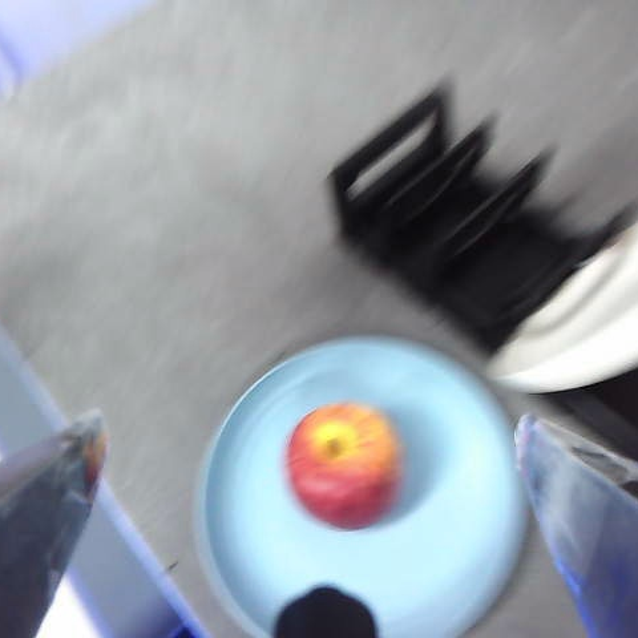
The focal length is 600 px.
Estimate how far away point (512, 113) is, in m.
0.55
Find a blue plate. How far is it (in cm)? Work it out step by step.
Location: (431, 565)
Opposite edges: (361, 338), (361, 600)
Apparent span = 600 - 338 = 262 px
Real span ~ 17.0 cm
Distance from the camera = focal length * real span / apparent span = 600 * 17.0 / 262 = 38.9 cm
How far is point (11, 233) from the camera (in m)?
0.57
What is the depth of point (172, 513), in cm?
40.7
